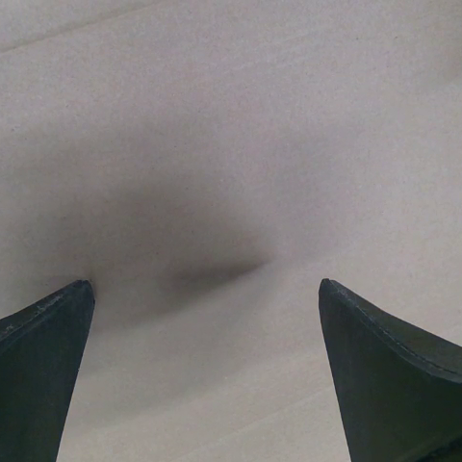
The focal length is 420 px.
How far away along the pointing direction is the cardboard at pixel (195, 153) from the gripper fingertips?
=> About 3 centimetres
